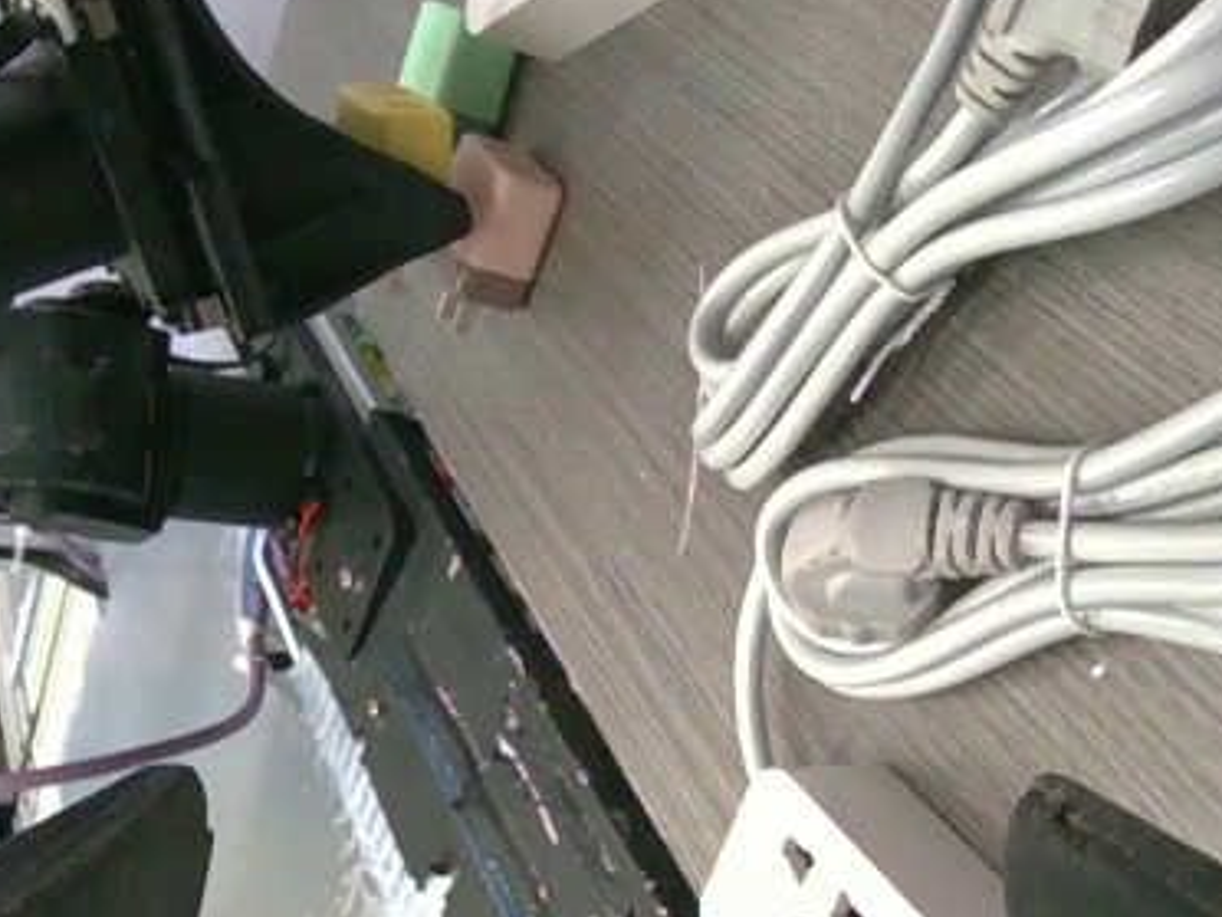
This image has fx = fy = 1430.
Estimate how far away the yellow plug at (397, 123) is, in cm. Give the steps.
True size ≈ 4.1 cm
Edges: (339, 94), (451, 150)
Size in pixels = sqrt((451 - 339)^2 + (150 - 94)^2) = 125 px
Distance from the camera = focal length * true size / size in pixels = 1430 * 4.1 / 125 = 46.9 cm
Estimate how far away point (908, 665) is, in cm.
29.2
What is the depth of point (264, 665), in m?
0.648
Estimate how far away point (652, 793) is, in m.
0.398
